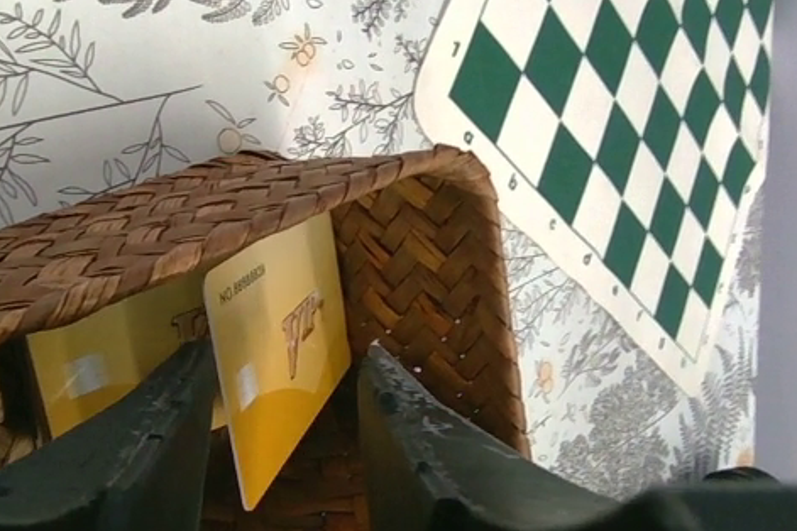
Q1. Does the TCP fall short of the gold VIP card @ (271, 290) after 0.01 m along its heading? Write 1 for yes and 0 for no.
A1. 1

